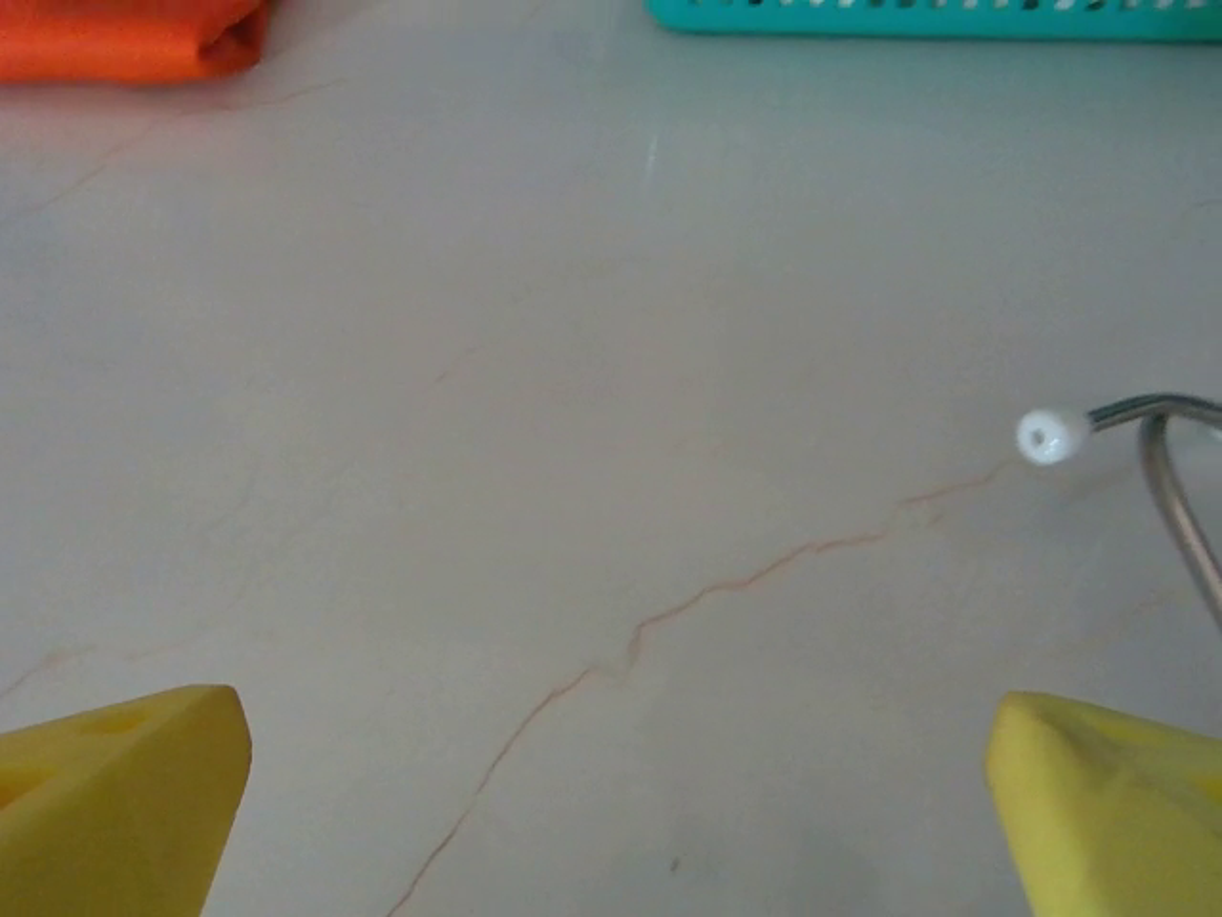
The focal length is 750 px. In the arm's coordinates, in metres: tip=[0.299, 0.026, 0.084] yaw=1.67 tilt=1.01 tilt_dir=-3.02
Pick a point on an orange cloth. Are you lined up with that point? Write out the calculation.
Orange cloth: pixel (52, 39)
Where the gripper would land if lowered vertically: (628, 798)
Offset right in the picture ≈ -0.204 m
Offset up in the picture ≈ 0.245 m
Picture right, in the arm's axes = (cos(yaw), sin(yaw)) = (cos(1.67), sin(1.67)) = (-0.099, 0.995)
Picture up, in the arm's axes = (-sin(yaw), cos(yaw)) = (-0.995, -0.099)
Move = offset right × picture right + offset up × picture up = -0.204 × (-0.099, 0.995) + 0.245 × (-0.995, -0.099) = (-0.224, -0.227) m
Target = tip + move = (0.299, 0.026) + (-0.224, -0.227) = (0.075, -0.201) m
Distance to move = √((-0.224)² + (-0.227)²) = 0.319 m
Lined up (within 0.02 m)? 0.319 ≥ 0.02, so no
